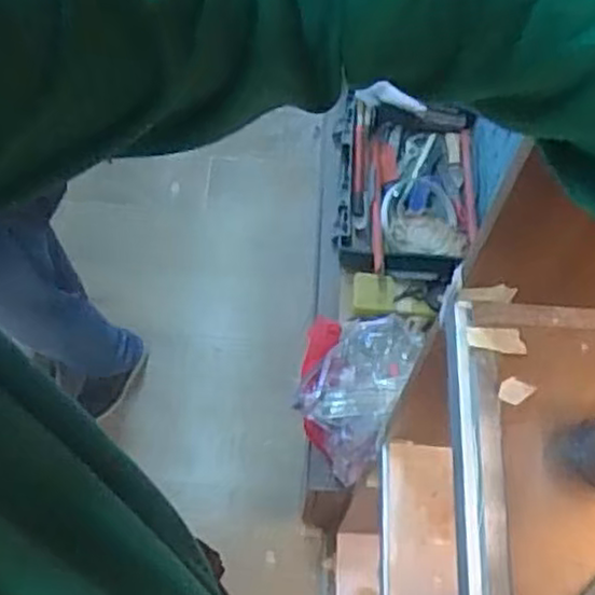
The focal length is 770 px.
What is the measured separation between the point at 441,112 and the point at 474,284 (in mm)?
1372

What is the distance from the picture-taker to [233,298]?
2363 mm

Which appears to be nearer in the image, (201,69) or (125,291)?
(201,69)

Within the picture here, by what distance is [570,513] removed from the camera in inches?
25.60

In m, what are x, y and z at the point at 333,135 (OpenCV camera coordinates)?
(0.096, -0.432, 2.047)

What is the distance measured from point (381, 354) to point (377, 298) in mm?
141

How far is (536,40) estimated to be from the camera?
19.6 centimetres

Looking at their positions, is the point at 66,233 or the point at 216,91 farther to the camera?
the point at 66,233

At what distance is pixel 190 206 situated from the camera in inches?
100.03

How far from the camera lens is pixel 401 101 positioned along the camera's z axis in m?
1.950

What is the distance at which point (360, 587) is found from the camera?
6.009ft

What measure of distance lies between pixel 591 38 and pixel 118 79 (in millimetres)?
133

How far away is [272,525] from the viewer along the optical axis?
1.968 meters

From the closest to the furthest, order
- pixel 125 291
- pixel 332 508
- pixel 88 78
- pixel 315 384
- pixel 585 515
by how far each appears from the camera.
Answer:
1. pixel 88 78
2. pixel 585 515
3. pixel 315 384
4. pixel 332 508
5. pixel 125 291

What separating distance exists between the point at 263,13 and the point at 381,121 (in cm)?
180.9

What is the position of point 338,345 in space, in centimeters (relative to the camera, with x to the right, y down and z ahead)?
(9.1, 10.5, 168.8)

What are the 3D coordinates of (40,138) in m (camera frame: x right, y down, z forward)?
(-0.080, -0.050, 0.242)

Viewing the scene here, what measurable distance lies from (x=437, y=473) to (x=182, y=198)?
5.221 ft

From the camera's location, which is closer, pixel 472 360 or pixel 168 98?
pixel 168 98

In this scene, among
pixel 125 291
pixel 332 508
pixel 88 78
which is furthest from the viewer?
pixel 125 291

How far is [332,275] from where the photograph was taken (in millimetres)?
1871

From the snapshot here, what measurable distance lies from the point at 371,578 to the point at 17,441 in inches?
66.03

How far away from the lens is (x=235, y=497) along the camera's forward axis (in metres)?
2.023
